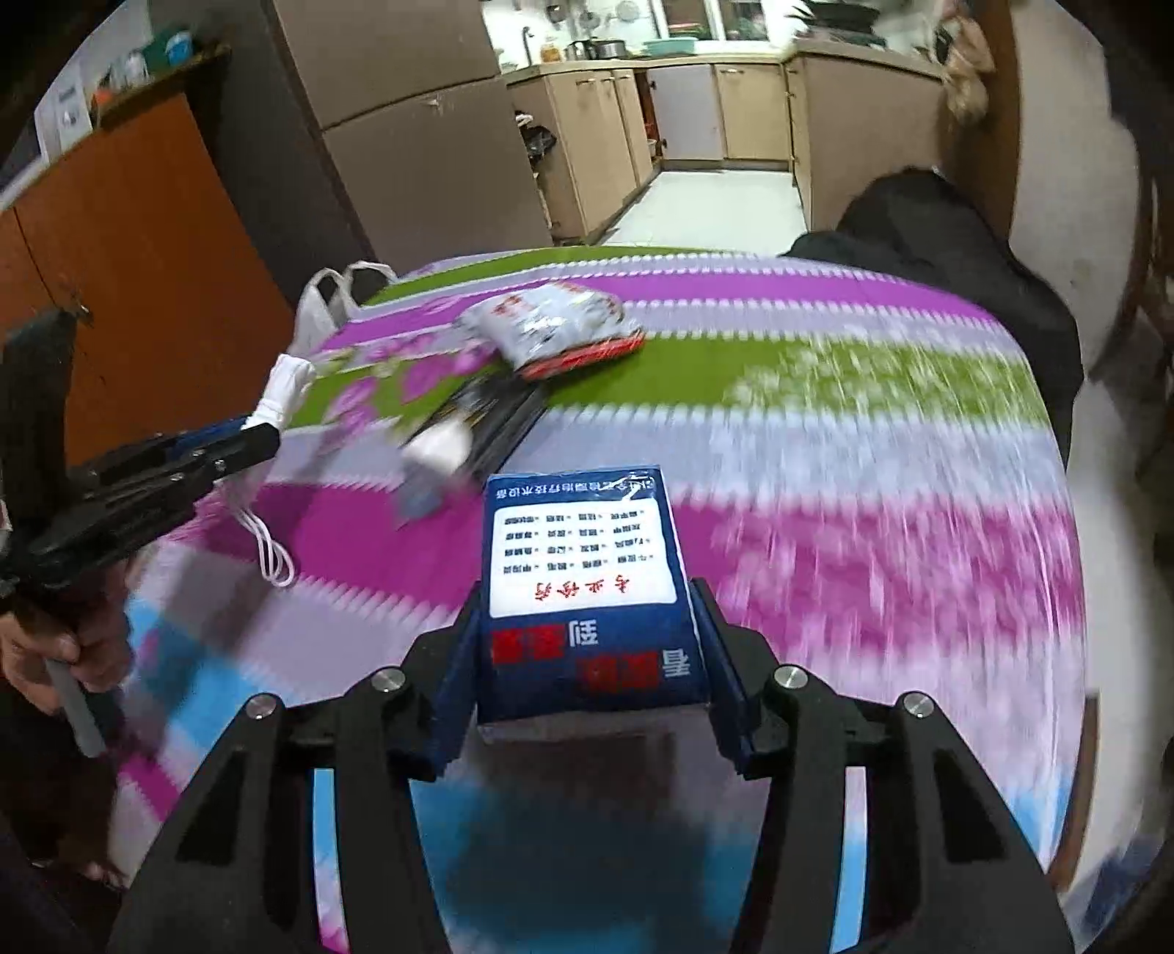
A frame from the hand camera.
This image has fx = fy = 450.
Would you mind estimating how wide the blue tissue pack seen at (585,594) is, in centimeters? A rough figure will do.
Around 5 centimeters, I'd say.
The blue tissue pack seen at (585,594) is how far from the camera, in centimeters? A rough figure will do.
10 centimeters, roughly.
